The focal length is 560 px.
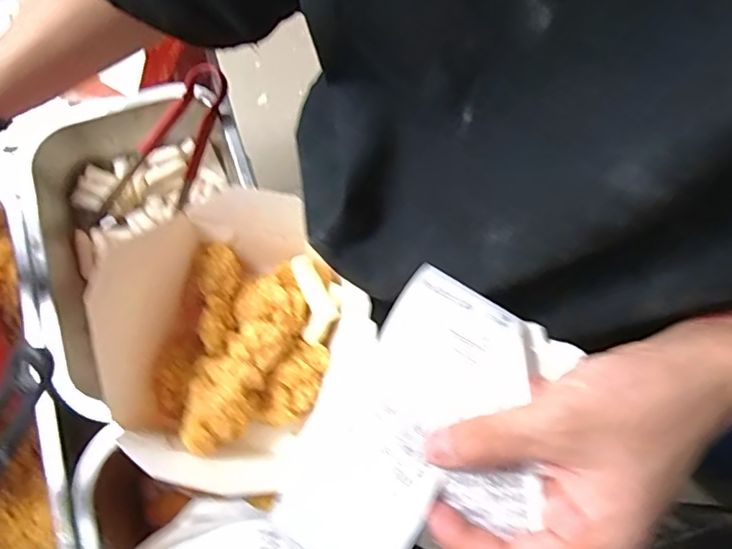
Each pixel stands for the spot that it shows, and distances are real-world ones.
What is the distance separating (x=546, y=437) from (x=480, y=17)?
17.5 cm

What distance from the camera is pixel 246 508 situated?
1.429ft

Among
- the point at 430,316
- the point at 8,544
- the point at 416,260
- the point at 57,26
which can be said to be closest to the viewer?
the point at 430,316

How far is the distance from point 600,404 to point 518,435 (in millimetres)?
35

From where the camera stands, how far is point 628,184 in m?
0.229

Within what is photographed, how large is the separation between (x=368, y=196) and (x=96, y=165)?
418 millimetres

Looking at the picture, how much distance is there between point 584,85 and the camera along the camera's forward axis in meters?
0.228

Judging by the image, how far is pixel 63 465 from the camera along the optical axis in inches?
17.61

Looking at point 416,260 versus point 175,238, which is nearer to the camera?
point 416,260

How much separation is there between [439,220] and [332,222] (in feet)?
0.217

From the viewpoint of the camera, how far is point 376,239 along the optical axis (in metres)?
0.349

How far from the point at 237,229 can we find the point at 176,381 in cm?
13.0

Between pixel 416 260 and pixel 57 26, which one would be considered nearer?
pixel 416 260

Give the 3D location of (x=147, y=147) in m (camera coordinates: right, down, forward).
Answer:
(-0.230, -0.134, 0.574)

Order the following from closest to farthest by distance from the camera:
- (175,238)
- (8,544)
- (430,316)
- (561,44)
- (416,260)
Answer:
(561,44)
(430,316)
(416,260)
(175,238)
(8,544)

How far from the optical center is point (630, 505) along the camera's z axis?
0.742 ft

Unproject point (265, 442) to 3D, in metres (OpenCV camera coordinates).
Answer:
(-0.082, 0.136, 0.453)

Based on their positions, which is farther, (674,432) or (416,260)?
(416,260)

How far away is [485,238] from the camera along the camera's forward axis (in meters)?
0.305

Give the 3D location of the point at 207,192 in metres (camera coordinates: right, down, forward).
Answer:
(-0.178, -0.092, 0.616)

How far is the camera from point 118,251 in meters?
0.370

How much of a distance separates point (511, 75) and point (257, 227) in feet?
0.834

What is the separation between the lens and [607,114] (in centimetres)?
22.6
